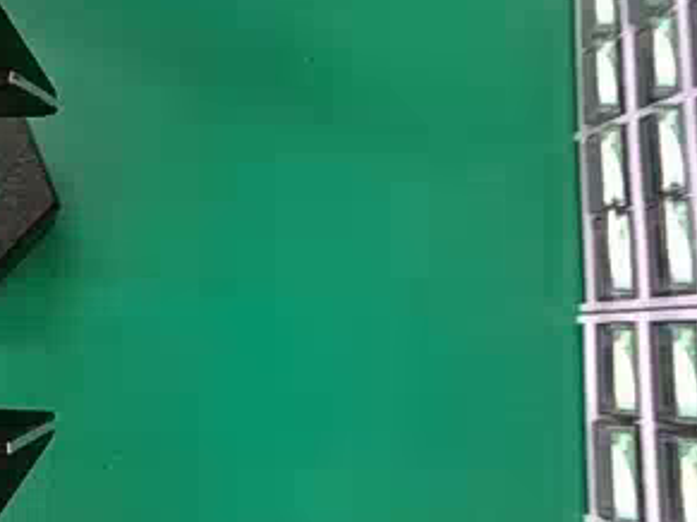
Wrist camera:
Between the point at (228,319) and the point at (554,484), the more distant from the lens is the point at (554,484).
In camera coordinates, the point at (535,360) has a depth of 429 mm.
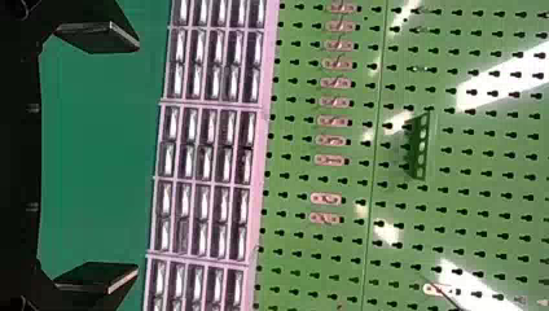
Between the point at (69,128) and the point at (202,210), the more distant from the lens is the point at (202,210).
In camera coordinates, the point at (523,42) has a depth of 678 mm.
